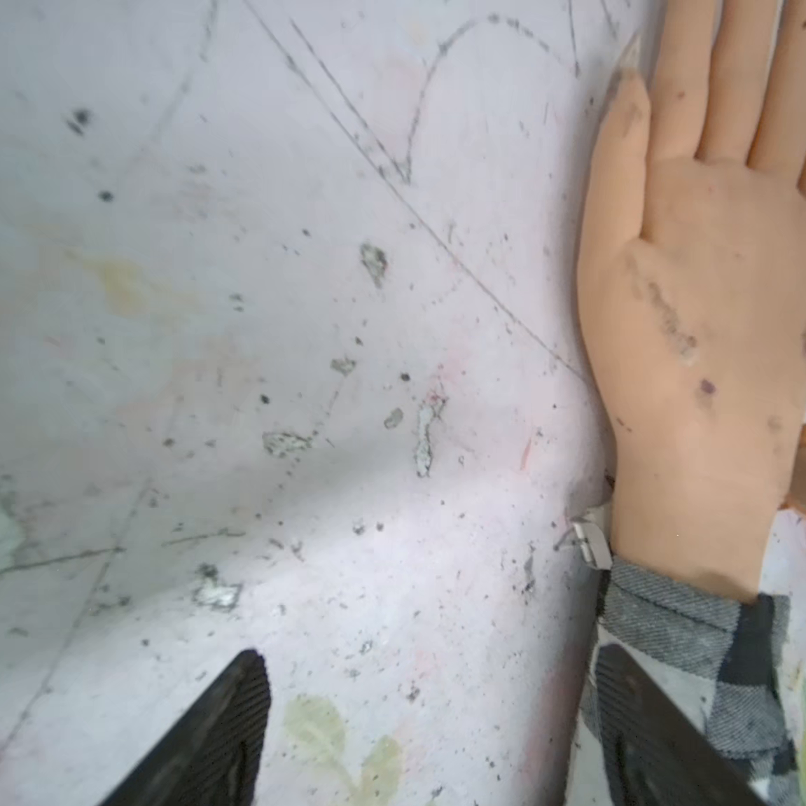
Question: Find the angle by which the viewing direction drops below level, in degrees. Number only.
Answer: 65

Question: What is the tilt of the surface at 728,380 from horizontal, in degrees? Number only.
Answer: 17

